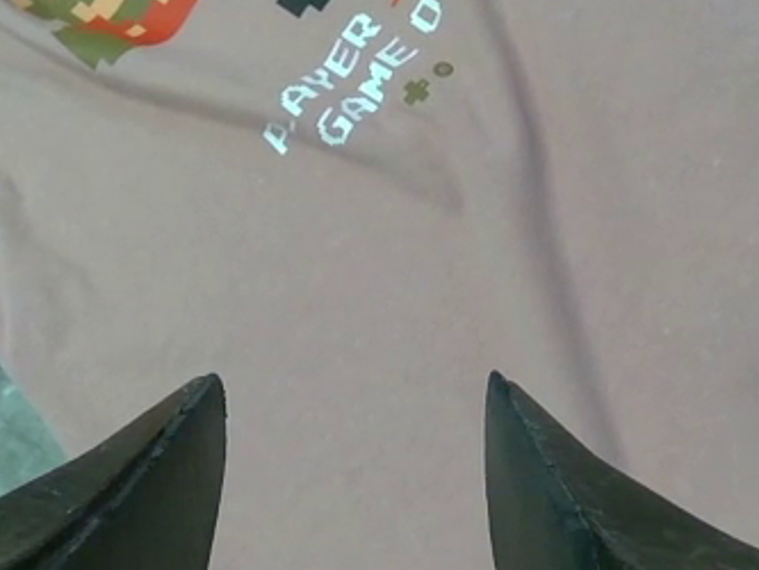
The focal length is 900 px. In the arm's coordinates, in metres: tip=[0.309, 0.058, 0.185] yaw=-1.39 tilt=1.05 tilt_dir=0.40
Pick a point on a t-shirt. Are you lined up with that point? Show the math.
T-shirt: at (347, 78)
Going straight down, the gripper lands at: (550, 406)
Error right in the image ≈ -0.075 m
Error up in the image ≈ 0.128 m
Image right, in the arm's axes = (cos(yaw), sin(yaw)) = (cos(-1.39), sin(-1.39)) = (0.180, -0.984)
Image up, in the arm's axes = (-sin(yaw), cos(yaw)) = (0.984, 0.180)
Move = error right * image right + error up * image up = -0.075 * (0.180, -0.984) + 0.128 * (0.984, 0.180) = (0.112, 0.097) m
Target = tip + move = (0.309, 0.058) + (0.112, 0.097) = (0.421, 0.155) m
Distance to move = sqrt(0.112^2 + 0.097^2) = 0.148 m
Lined up (within 0.02 m)? 0.148 >= 0.02, so no
